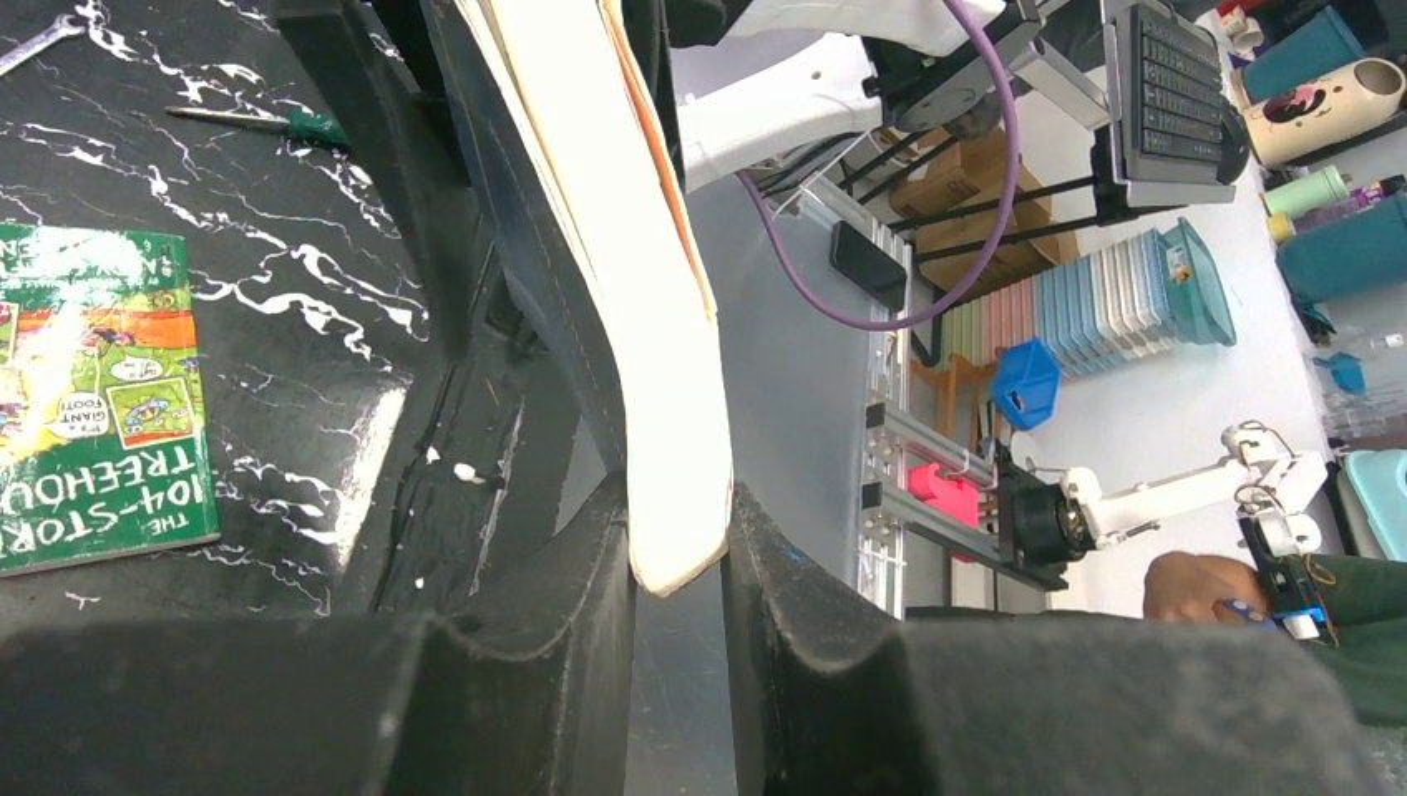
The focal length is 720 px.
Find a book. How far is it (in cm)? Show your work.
Position in the image: (105, 451)
Opposite edges: (109, 232), (109, 556)
Apparent span = 556 − 232 = 324 px
Actual span ≈ 19.6 cm
Distance = focal length × actual span ÷ apparent span = 720 × 19.6 ÷ 324 = 43.6 cm
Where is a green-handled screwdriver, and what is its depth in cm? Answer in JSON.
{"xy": [309, 128], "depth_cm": 54.5}
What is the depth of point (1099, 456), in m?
2.14
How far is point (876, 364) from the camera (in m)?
0.96
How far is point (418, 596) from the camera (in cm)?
52.0
